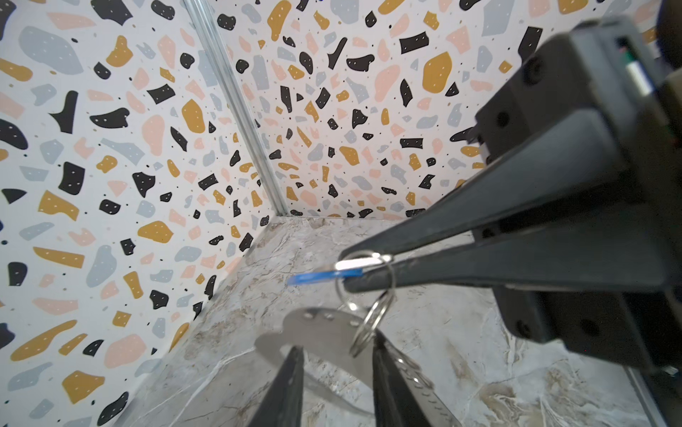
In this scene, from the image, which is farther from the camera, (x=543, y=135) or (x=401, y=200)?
(x=401, y=200)

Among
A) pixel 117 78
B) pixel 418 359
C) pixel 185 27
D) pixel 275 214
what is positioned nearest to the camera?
pixel 418 359

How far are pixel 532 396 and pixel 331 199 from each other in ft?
1.921

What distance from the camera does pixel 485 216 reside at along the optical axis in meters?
0.067

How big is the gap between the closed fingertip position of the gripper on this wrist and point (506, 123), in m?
0.118

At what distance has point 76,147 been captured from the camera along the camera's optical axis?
1.220 ft

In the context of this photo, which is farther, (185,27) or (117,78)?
(185,27)

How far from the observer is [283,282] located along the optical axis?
0.554m

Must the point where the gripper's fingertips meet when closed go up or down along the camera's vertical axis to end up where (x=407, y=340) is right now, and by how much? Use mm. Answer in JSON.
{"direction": "down", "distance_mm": 128}

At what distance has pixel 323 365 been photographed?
398 mm

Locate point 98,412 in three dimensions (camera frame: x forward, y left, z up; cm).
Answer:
(40.0, 40.1, -29.3)

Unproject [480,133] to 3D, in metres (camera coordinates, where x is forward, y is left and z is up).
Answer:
(0.117, -0.071, 0.042)

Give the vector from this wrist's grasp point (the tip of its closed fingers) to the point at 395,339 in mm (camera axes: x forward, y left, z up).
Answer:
(307, -101, -129)

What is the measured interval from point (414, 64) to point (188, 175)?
53.1 cm

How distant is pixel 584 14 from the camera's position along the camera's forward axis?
0.375 metres

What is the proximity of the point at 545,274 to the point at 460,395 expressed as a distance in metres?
0.354

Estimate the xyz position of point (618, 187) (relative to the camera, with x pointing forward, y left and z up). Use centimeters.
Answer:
(6.5, -7.7, 1.0)

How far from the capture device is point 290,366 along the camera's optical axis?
8.1 centimetres

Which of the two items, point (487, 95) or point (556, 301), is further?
point (487, 95)

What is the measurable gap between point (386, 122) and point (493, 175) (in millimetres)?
541

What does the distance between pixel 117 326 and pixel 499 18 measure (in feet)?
2.725

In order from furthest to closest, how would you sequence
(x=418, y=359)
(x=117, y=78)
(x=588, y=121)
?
1. (x=117, y=78)
2. (x=418, y=359)
3. (x=588, y=121)

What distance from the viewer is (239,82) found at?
61.5 centimetres

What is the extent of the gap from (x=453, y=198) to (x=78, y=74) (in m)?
0.570

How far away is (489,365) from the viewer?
0.345m

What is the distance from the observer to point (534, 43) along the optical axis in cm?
41.0

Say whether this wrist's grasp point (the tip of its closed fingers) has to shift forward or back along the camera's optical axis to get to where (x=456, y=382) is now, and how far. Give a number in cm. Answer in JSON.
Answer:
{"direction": "forward", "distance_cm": 24.5}
